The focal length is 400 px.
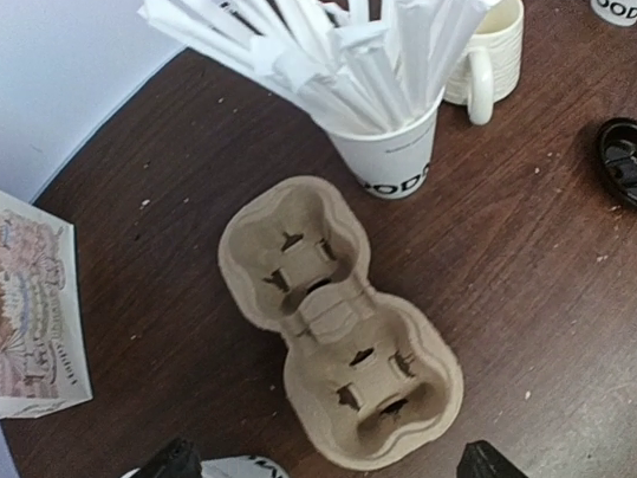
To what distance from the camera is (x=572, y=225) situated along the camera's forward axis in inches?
10.84

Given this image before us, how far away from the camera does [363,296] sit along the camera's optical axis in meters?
0.27

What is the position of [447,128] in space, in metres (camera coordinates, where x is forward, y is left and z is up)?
(0.333, -0.114, 0.099)

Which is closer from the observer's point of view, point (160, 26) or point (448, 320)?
point (160, 26)

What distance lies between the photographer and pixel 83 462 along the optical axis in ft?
1.05

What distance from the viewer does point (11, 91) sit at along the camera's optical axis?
0.38 metres

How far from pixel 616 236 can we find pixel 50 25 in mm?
629

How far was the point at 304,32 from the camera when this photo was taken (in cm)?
21.7

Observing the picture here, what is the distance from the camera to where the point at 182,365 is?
325 mm

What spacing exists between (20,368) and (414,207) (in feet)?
1.22

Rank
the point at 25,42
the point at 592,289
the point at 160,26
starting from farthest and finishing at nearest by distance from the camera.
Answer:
the point at 25,42 > the point at 592,289 > the point at 160,26

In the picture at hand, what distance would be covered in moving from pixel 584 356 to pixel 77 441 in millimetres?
477

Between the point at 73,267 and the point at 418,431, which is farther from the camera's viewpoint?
the point at 73,267

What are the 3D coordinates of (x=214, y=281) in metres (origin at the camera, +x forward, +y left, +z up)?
(0.343, 0.092, -0.037)

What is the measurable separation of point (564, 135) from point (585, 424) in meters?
0.24

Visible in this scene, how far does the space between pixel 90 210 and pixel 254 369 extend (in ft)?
0.94

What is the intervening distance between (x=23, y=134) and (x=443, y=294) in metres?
0.55

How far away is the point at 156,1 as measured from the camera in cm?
14.5

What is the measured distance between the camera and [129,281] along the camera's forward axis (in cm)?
37.1

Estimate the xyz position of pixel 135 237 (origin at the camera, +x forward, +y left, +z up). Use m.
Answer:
(0.388, 0.192, 0.003)

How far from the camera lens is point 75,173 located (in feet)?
1.50

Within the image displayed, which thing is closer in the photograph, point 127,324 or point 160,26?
point 160,26

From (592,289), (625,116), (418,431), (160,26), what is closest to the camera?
(160,26)
